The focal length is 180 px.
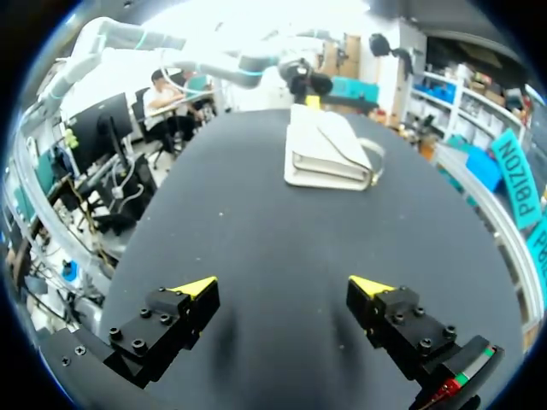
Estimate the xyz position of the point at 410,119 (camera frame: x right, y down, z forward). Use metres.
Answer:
(2.401, -1.754, 2.439)

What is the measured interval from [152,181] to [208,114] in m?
1.561

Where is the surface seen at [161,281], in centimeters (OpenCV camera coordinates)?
(-13.9, 7.9, 16.3)

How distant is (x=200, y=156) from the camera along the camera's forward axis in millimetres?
373

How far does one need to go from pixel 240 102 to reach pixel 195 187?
2.403 meters

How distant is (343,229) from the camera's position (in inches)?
8.74

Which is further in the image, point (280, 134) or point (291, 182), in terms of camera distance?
point (280, 134)

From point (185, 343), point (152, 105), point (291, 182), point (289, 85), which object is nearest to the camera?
point (185, 343)

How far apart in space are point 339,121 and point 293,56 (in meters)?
0.267

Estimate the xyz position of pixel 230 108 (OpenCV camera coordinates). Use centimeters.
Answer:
(-64.9, -130.1, 192.4)

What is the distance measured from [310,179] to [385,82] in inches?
146.23

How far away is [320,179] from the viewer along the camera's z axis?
27.6 cm

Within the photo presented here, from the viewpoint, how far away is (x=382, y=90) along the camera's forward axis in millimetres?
2524

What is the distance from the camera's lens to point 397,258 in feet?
0.613

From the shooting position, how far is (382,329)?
0.059m

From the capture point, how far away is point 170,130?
1805mm

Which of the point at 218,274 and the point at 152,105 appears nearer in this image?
the point at 218,274

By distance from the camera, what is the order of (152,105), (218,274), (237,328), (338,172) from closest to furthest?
(237,328)
(218,274)
(338,172)
(152,105)

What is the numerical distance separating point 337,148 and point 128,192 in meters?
1.250

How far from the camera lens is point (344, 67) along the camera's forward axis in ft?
7.390

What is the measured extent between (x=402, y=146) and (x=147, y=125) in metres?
2.684

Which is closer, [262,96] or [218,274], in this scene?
[218,274]

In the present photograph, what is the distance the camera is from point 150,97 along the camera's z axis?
4.877 ft
